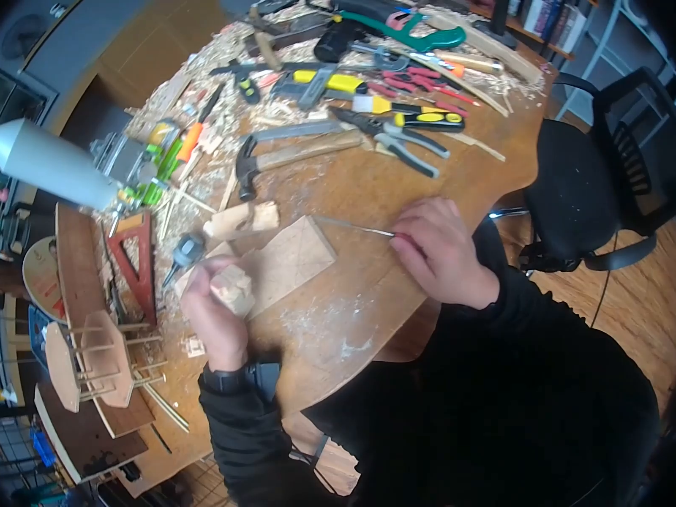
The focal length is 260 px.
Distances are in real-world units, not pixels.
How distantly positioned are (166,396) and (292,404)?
24.2cm

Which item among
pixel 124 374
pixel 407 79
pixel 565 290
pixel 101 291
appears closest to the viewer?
pixel 124 374

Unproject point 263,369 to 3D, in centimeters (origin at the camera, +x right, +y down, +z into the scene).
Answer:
(-8.6, 13.6, 27.4)

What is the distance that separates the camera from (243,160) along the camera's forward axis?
0.358 m

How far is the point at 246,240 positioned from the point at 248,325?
0.119 meters

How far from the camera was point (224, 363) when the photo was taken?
249 millimetres

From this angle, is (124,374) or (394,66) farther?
(394,66)

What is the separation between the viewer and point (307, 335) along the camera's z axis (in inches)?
12.58

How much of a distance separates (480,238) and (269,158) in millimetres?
373

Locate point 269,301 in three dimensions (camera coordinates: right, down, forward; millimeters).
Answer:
(-89, 63, 324)

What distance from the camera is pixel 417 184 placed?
33.4 cm

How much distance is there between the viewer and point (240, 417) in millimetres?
253

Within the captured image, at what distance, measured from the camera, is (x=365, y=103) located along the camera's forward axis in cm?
34.7

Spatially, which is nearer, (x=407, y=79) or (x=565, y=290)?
(x=407, y=79)

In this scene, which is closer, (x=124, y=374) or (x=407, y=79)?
(x=124, y=374)

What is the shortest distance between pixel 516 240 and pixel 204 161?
45.96 inches

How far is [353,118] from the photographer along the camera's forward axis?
337 millimetres

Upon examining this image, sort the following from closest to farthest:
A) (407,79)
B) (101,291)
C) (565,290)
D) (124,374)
(124,374)
(407,79)
(101,291)
(565,290)

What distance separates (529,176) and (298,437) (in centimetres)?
127.8

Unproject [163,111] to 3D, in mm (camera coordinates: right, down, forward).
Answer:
(-378, -316, 411)

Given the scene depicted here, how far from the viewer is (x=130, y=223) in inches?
14.30

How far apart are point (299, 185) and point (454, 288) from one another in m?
0.243

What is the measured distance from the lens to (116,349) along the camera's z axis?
244 mm
